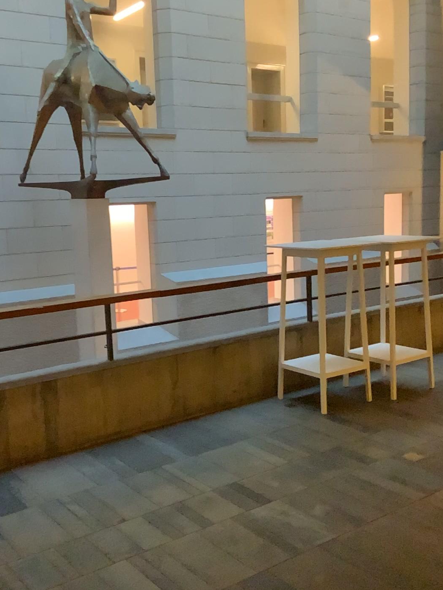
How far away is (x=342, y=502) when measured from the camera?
339 centimetres

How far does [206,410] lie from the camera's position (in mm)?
4903

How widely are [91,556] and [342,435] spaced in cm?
192

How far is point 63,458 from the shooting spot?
4.16 m

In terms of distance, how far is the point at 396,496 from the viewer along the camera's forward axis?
3.43 m

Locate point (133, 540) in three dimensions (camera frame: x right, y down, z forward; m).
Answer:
(-0.40, 1.12, 3.07)

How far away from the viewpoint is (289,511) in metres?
3.31

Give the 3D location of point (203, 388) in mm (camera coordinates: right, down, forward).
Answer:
(-133, 677, 4872)

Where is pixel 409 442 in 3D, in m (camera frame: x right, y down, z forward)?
(1.14, 0.90, 4.14)

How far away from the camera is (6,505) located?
3.45 metres

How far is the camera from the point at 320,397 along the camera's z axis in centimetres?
472

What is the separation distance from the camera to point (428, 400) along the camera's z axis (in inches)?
192

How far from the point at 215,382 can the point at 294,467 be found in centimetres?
123

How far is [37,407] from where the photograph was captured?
4.11m
